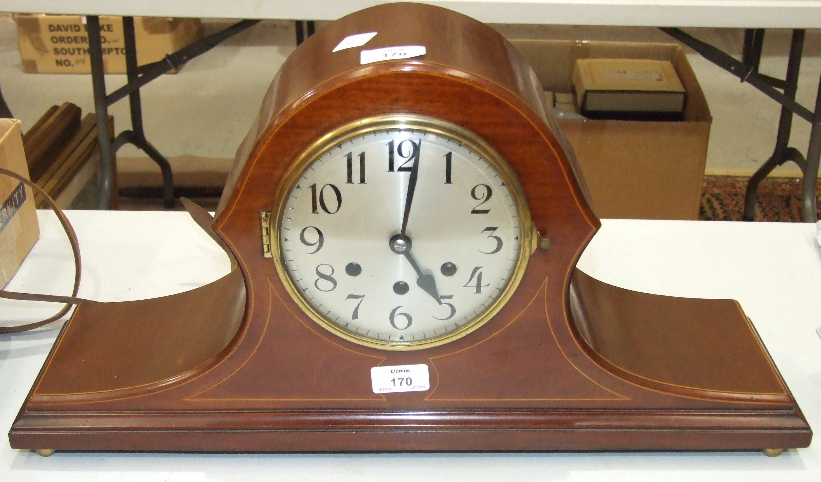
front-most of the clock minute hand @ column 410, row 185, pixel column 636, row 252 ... The clock minute hand @ column 410, row 185
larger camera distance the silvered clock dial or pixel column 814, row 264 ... Pixel column 814, row 264
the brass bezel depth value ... 77.4 cm
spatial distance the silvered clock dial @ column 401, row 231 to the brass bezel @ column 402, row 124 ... 6.9 cm
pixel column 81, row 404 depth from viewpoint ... 84.3 cm
